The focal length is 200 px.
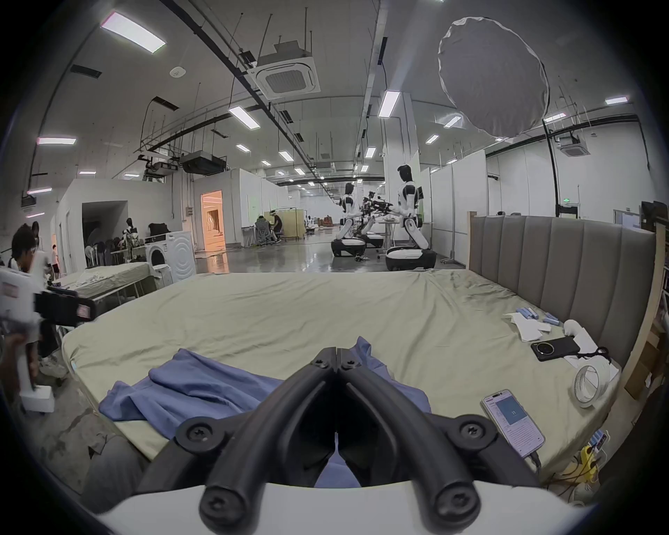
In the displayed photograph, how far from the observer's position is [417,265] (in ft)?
8.207

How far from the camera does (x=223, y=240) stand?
724.0cm

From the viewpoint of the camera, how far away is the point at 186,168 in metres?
5.187

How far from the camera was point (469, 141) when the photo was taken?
639.2cm

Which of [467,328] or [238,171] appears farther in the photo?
[238,171]

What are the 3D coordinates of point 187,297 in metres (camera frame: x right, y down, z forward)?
(-0.720, 0.146, 0.796)

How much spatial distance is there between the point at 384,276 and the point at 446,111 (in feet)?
27.159

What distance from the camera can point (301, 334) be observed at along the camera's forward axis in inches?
20.63

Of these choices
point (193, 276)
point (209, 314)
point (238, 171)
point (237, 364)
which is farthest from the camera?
point (238, 171)

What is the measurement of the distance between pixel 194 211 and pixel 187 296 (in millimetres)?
8165

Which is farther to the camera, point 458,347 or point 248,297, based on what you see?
point 248,297

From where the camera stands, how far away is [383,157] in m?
5.818

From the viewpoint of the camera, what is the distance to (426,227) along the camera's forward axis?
4.345 meters

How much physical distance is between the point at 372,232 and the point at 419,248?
9.684ft

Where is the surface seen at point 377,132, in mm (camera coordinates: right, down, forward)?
(1635, -5146, 6298)

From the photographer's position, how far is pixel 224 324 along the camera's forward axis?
1.860ft

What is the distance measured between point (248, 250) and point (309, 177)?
436.7cm

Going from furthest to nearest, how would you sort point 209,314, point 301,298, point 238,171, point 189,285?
point 238,171 → point 189,285 → point 301,298 → point 209,314

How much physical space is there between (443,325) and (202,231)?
28.345 ft

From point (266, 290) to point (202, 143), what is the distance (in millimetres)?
8750

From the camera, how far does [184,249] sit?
2.434m

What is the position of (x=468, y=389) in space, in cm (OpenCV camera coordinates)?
(25.6, 23.2, 27.4)

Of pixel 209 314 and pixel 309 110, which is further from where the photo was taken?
pixel 309 110
